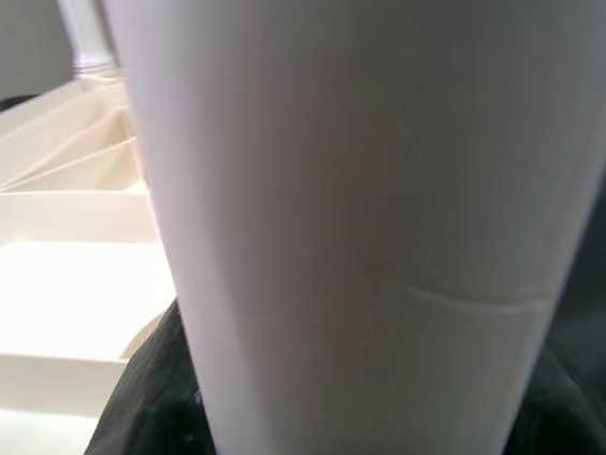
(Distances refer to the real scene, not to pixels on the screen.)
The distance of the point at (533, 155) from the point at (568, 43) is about 1 cm.
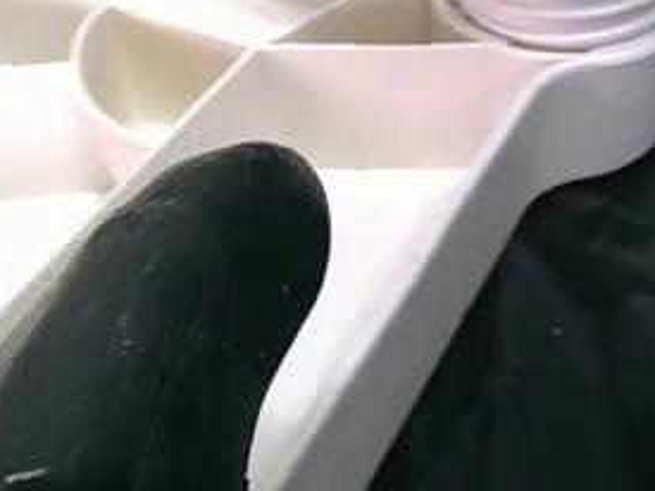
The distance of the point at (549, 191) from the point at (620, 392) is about 5 cm.
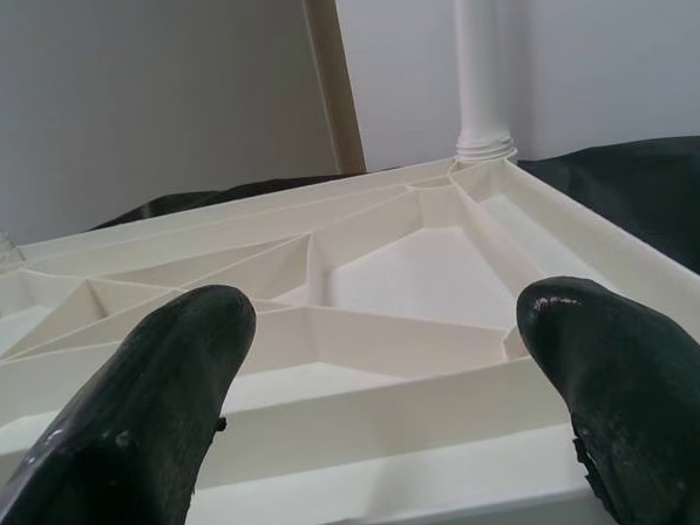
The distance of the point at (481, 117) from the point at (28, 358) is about 40 cm.
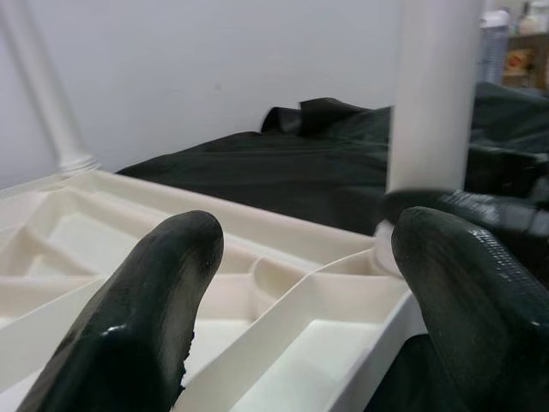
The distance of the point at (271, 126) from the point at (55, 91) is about 43 cm.
